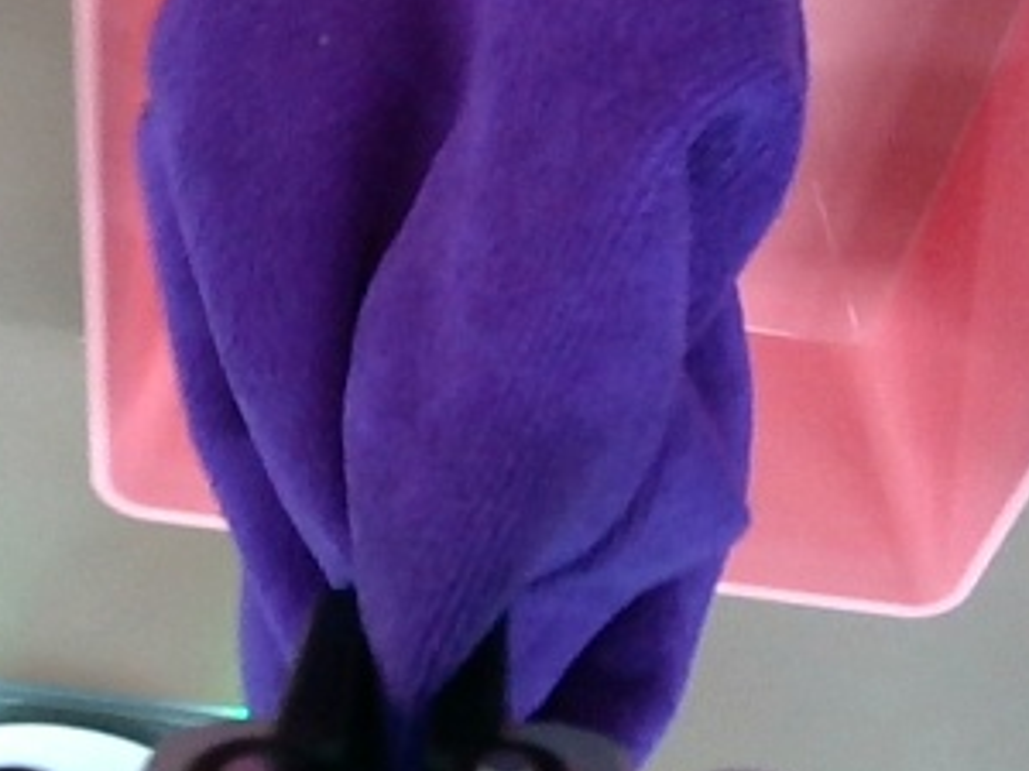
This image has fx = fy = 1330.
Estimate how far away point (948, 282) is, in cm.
39.7
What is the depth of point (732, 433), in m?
0.177
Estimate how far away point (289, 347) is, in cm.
15.5
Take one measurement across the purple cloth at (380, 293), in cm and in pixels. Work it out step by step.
Physical size ≈ 7.8 cm
Edge pixels: (157, 261), (741, 347)
Size in the image = √((741 − 157)² + (347 − 261)²) = 590 px
